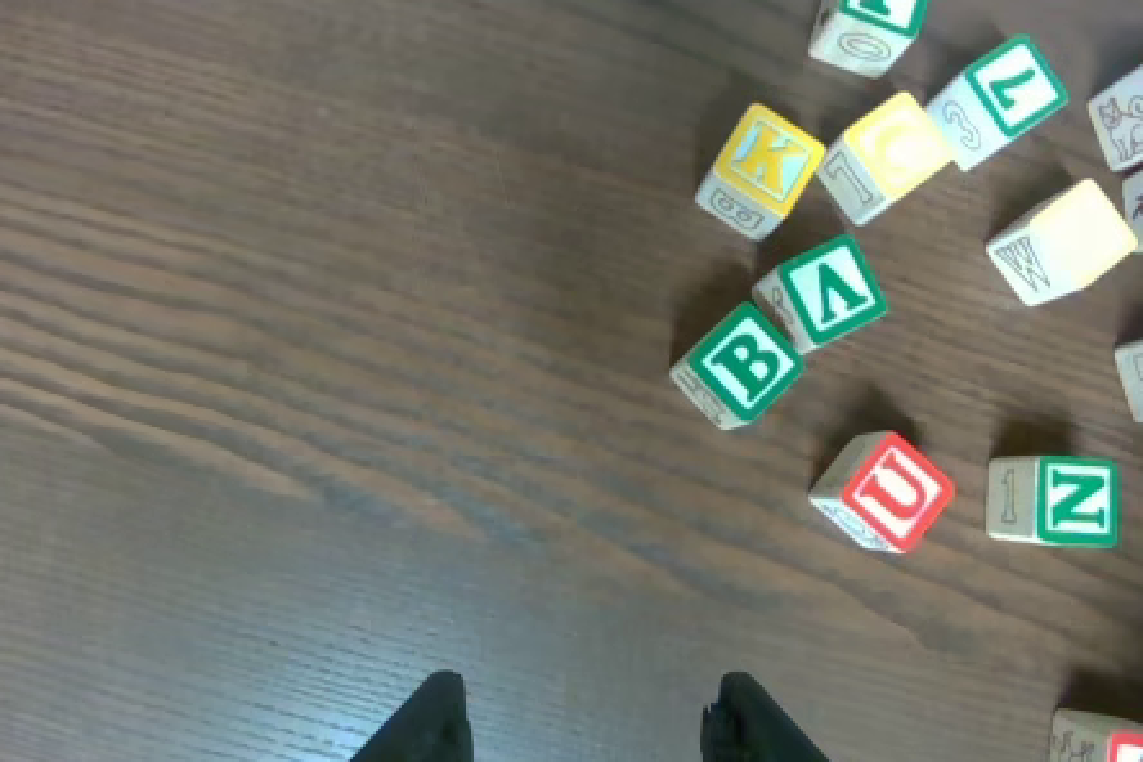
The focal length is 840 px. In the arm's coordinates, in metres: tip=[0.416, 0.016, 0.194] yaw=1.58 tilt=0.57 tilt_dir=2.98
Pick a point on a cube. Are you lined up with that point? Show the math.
Cube: pixel (1002, 99)
Where the gripper would land: (518, 584)
Offset right in the image ~ 0.166 m
Offset up in the image ~ 0.169 m
Image right, in the arm's axes = (cos(yaw), sin(yaw)) = (cos(1.58), sin(1.58)) = (-0.009, 1.000)
Image up, in the arm's axes = (-sin(yaw), cos(yaw)) = (-1.000, -0.009)
Move = offset right * image right + offset up * image up = 0.166 * (-0.009, 1.000) + 0.169 * (-1.000, -0.009) = (-0.170, 0.164) m
Target = tip + move = (0.416, 0.016) + (-0.170, 0.164) = (0.246, 0.180) m
Length of the move = sqrt((-0.170)**2 + 0.164**2) = 0.236 m
Lined up (within 0.02 m)? 0.236 >= 0.02, so no
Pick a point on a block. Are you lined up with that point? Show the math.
Block: pixel (768, 163)
Where the gripper would land: (518, 584)
Offset right in the image ~ 0.081 m
Offset up in the image ~ 0.142 m
Image right, in the arm's axes = (cos(yaw), sin(yaw)) = (cos(1.58), sin(1.58)) = (-0.009, 1.000)
Image up, in the arm's axes = (-sin(yaw), cos(yaw)) = (-1.000, -0.009)
Move = offset right * image right + offset up * image up = 0.081 * (-0.009, 1.000) + 0.142 * (-1.000, -0.009) = (-0.143, 0.080) m
Target = tip + move = (0.416, 0.016) + (-0.143, 0.080) = (0.273, 0.096) m
Length of the move = sqrt((-0.143)**2 + 0.080**2) = 0.164 m
Lined up (within 0.02 m)? 0.164 >= 0.02, so no
